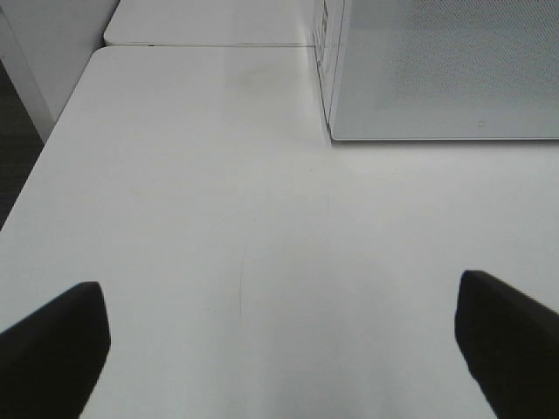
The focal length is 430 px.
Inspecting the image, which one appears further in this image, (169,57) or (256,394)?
(169,57)

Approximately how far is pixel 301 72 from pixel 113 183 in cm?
32.1

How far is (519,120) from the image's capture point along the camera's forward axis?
0.512m

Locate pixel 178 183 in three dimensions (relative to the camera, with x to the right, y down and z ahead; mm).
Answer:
(-114, -8, 495)

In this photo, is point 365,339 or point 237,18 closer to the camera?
point 365,339

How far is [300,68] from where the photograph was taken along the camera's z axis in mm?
658

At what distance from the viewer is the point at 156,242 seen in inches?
17.34

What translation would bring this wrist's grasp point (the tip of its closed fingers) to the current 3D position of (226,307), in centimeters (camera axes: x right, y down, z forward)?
(-4.7, 7.5, 27.2)

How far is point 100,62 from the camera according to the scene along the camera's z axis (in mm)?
662

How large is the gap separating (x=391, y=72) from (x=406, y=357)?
28.0 centimetres

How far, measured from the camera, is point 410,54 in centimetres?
44.1

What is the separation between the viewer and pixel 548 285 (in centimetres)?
41.2

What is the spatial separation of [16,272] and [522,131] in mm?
575

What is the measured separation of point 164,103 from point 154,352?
34.9cm

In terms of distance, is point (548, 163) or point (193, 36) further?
point (193, 36)

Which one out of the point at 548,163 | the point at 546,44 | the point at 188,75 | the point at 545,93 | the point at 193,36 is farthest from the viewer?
the point at 193,36

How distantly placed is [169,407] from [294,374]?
0.328 feet

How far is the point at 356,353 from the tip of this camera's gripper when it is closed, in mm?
276

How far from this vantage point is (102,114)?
0.576 meters

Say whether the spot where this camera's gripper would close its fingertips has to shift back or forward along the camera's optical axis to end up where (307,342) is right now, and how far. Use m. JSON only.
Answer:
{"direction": "forward", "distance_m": 0.251}

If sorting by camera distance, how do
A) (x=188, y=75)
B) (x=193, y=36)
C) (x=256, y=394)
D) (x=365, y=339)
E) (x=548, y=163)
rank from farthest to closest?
(x=193, y=36), (x=188, y=75), (x=548, y=163), (x=365, y=339), (x=256, y=394)

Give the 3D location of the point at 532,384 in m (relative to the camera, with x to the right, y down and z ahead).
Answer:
(0.052, 0.040, 0.089)

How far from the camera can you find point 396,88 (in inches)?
18.52

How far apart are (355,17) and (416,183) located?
0.200 metres

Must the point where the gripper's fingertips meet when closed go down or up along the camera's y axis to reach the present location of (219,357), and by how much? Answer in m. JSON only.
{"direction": "down", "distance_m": 0.108}

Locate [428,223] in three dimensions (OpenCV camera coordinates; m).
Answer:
(0.160, 0.035, 0.461)

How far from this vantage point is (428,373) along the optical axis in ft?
1.169
